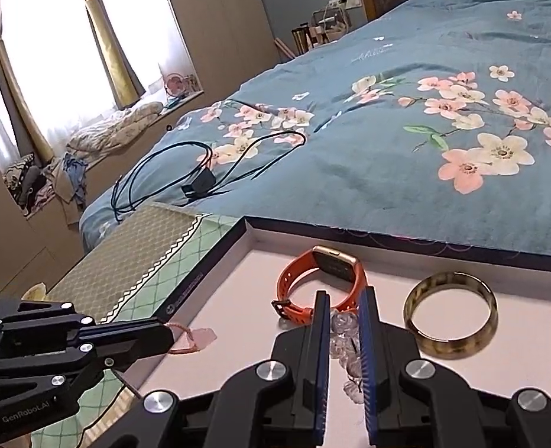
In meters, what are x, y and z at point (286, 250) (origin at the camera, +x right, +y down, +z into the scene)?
(0.010, 0.024, 0.326)

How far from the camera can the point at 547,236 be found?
12.12 inches

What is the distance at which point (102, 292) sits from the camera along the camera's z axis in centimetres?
39.0

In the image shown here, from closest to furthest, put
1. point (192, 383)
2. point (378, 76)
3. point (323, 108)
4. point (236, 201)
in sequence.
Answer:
point (192, 383), point (236, 201), point (378, 76), point (323, 108)

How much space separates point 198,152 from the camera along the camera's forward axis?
87.9 cm

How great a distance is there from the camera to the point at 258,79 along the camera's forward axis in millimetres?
1268

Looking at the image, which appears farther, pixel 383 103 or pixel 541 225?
pixel 383 103

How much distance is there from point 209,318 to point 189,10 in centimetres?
249.0

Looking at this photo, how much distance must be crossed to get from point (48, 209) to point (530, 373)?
220.9 cm

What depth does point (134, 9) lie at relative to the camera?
2.173 meters

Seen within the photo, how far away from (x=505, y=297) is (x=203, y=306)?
243mm

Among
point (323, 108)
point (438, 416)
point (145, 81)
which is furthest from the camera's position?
point (145, 81)

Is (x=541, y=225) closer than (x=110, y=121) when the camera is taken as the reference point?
Yes

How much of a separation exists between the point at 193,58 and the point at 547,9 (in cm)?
215.2

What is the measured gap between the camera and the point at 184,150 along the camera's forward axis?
92.6 cm

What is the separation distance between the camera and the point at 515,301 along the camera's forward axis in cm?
19.8

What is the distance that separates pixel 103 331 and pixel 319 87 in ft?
3.238

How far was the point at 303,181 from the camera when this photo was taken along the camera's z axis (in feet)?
1.749

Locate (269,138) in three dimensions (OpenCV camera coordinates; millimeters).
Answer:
(-18, -205, 859)

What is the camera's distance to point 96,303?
37.6 centimetres

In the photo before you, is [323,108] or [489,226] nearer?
[489,226]

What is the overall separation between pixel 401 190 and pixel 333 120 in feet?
0.943

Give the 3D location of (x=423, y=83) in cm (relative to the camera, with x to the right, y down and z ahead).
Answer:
(28.6, -28.1, 64.2)
